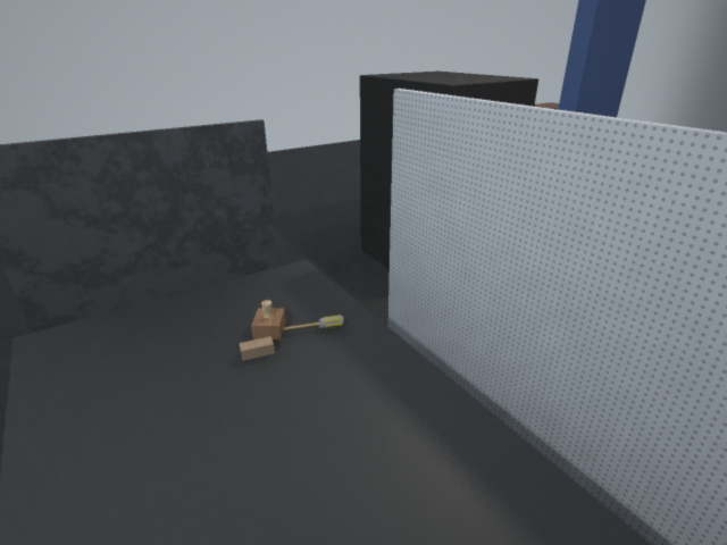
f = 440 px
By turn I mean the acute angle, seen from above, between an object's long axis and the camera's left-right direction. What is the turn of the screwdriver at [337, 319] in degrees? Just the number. 15
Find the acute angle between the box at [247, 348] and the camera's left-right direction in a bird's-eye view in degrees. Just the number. 21
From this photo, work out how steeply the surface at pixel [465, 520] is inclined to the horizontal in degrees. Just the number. 0
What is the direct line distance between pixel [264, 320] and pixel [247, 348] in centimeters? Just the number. 8.0
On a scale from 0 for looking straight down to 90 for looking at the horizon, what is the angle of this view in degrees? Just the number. 62
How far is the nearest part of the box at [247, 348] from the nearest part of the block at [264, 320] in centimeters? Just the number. 2.2
